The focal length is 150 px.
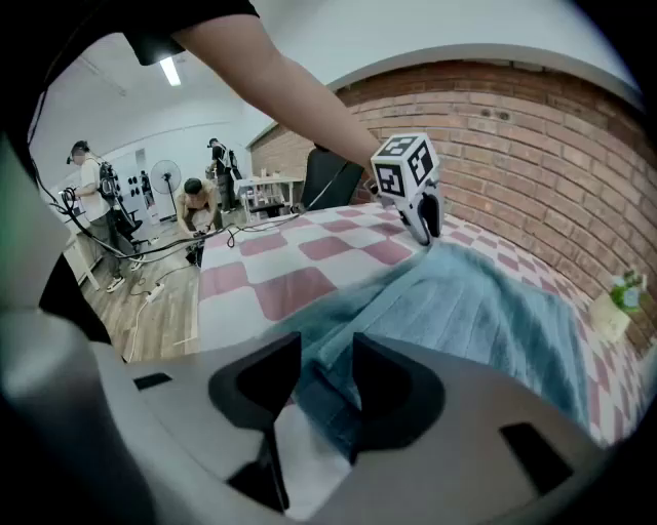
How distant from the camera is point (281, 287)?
180 millimetres

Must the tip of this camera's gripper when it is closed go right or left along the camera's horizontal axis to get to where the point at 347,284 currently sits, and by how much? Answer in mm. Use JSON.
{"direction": "right", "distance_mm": 28}

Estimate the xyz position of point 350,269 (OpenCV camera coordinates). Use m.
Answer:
(0.028, 0.015, 0.214)

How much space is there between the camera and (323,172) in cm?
90.8

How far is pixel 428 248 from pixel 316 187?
2.857ft

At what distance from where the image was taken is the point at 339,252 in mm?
252

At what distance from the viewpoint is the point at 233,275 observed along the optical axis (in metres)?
0.194

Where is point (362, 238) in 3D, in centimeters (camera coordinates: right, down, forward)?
(6.5, -4.0, 30.1)

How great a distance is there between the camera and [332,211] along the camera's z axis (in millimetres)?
453

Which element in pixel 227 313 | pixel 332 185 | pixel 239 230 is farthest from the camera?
pixel 332 185

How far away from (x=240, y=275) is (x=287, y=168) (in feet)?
6.260

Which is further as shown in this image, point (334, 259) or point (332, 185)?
point (332, 185)

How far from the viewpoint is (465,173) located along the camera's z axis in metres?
0.446

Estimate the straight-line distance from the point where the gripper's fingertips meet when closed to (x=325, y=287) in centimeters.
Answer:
7.8

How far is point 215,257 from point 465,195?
815 millimetres

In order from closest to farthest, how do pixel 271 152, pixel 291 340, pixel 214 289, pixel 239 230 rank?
1. pixel 291 340
2. pixel 214 289
3. pixel 239 230
4. pixel 271 152

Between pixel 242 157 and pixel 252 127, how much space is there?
40.35 inches

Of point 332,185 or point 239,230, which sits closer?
point 239,230

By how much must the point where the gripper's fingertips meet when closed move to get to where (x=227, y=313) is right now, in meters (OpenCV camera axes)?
(-0.102, 0.005, 0.035)

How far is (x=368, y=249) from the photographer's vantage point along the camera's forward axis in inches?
10.33

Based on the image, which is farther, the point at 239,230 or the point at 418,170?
the point at 239,230

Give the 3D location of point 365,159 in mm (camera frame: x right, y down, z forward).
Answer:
(61, -171, 236)

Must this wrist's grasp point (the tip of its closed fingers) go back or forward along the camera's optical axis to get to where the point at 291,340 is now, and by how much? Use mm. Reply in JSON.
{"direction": "back", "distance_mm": 23}

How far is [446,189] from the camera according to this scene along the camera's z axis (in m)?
0.533

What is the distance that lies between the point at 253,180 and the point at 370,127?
3.872 feet

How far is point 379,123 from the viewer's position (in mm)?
658

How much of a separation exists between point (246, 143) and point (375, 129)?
3299 mm
